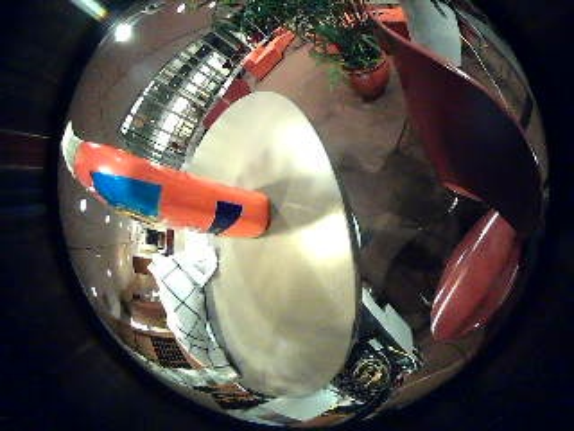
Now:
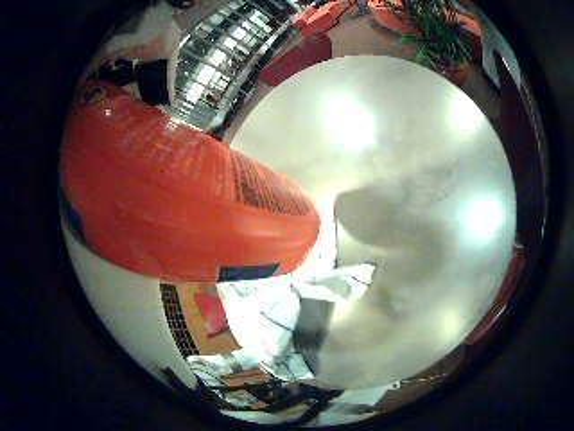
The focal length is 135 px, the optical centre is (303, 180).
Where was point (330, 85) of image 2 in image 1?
[220, 127]
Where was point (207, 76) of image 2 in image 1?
[171, 123]
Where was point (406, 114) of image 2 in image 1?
[237, 134]
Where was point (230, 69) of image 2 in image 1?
[192, 115]
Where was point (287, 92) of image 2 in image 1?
[206, 138]
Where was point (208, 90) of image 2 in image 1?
[174, 138]
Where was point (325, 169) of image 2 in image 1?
hidden
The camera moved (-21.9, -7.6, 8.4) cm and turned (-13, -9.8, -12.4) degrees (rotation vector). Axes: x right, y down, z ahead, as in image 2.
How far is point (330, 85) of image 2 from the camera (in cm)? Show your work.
In image 1: (220, 127)
Lens distortion: too large to triangulate
Depth ≈ 27.5 cm
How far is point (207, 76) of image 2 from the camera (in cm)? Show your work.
In image 1: (171, 123)
Lens distortion: too large to triangulate
Depth ≈ 301.1 cm
